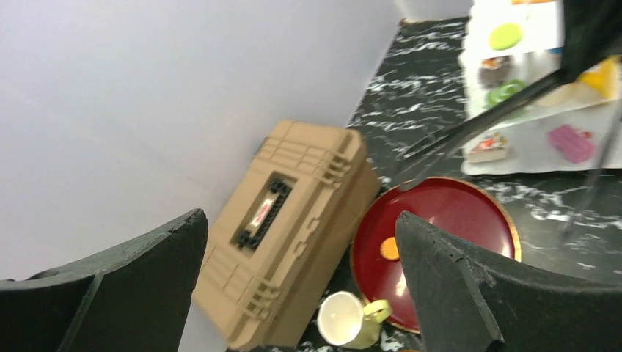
i need the depth for the spot at (110, 144)
(in inches) Digits only.

22.2

Can you tell how far the spot at (313, 160) is from the camera? (in inches) Digits only.

23.4

in the picture how much farther away the spot at (397, 210) is than the spot at (243, 288)
(in inches) Digits only.

6.1

